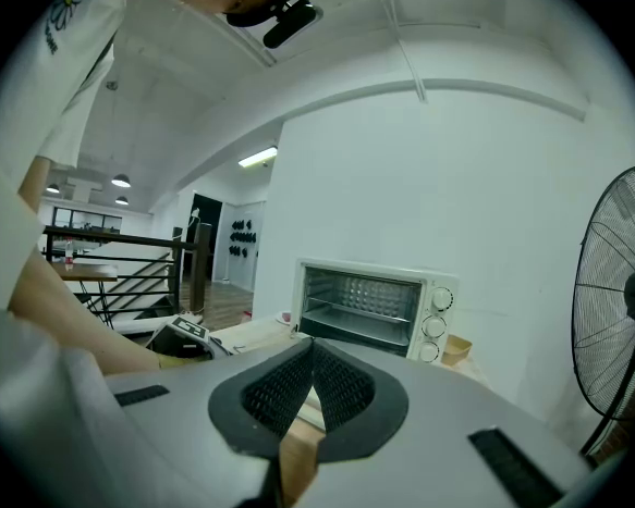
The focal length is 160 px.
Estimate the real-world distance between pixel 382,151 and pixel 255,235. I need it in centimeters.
343.6 centimetres
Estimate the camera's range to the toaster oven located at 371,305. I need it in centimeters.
59.9 centimetres
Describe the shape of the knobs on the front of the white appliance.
The knobs are round.
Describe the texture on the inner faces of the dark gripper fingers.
A grid of small bumps or holes
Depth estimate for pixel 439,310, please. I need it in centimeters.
30.0 centimetres
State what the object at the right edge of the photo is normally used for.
It is a fan, used to blow air and keep people cool.
